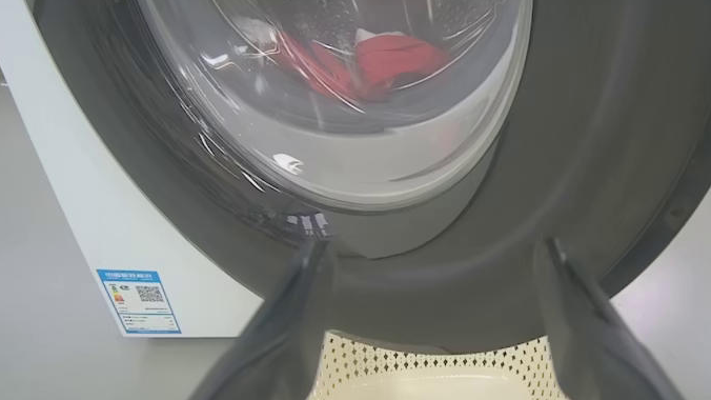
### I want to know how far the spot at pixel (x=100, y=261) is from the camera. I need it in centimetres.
around 58.6 centimetres

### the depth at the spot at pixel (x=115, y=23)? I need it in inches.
around 15.9 inches

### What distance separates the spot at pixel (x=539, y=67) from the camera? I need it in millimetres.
around 208 millimetres

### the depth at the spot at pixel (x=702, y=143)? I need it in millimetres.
around 173 millimetres

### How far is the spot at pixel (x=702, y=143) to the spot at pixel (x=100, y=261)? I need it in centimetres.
around 57.7 centimetres

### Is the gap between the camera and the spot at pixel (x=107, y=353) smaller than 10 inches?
no

